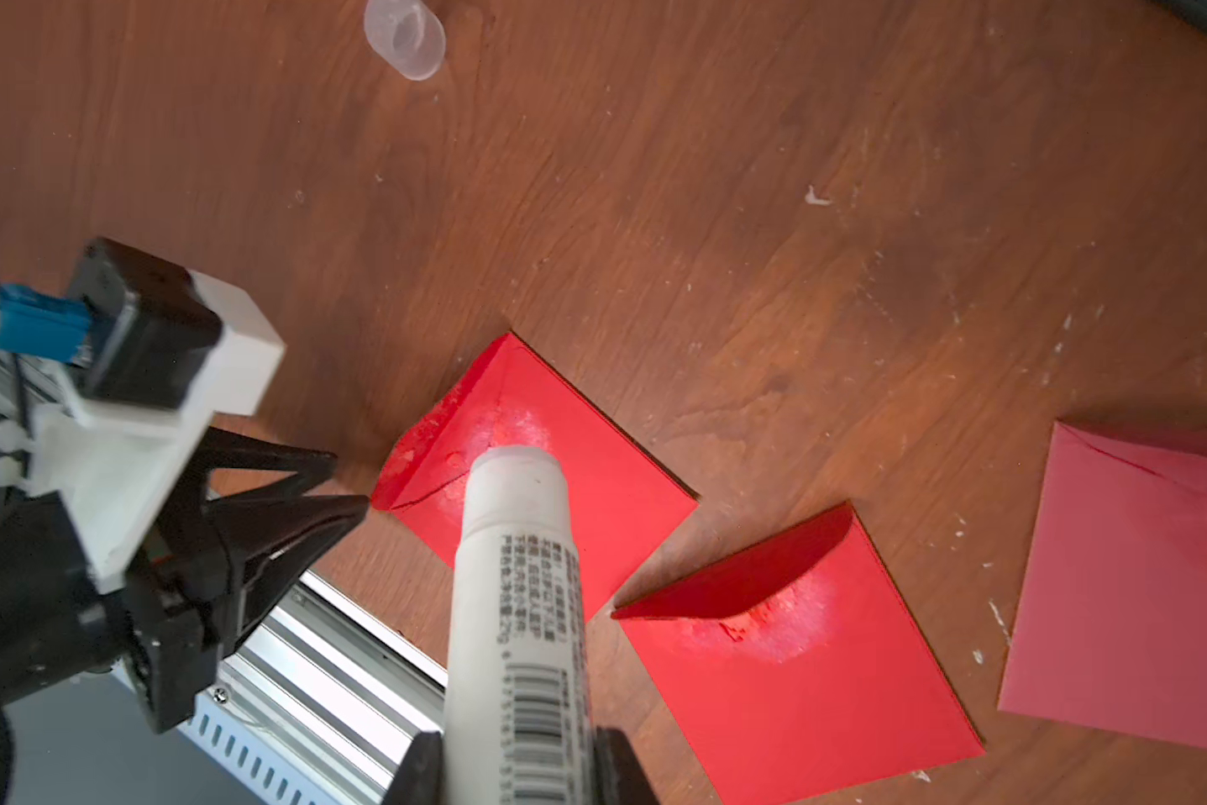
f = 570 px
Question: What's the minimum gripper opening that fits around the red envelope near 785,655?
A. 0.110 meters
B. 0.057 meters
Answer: A

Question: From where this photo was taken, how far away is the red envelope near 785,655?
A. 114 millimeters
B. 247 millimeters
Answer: B

